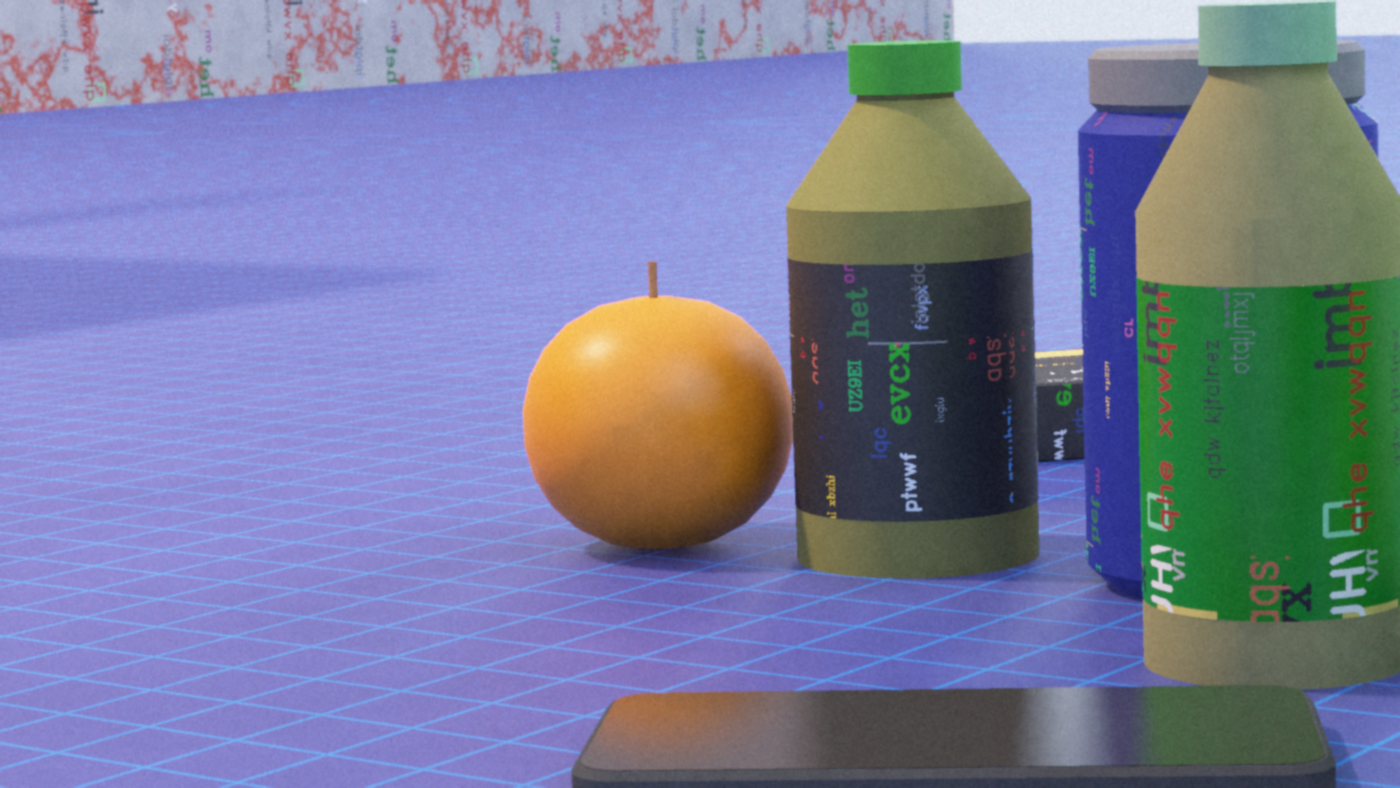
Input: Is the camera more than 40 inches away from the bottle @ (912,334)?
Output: no
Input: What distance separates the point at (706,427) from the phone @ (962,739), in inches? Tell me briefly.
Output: Looks like 10 inches.
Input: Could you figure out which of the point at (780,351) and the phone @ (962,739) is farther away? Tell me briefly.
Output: Looks like the point at (780,351).
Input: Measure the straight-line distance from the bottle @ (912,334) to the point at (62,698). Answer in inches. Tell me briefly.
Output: 9 inches
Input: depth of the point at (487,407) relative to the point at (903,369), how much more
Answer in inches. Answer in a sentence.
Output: It's 15 inches deeper.
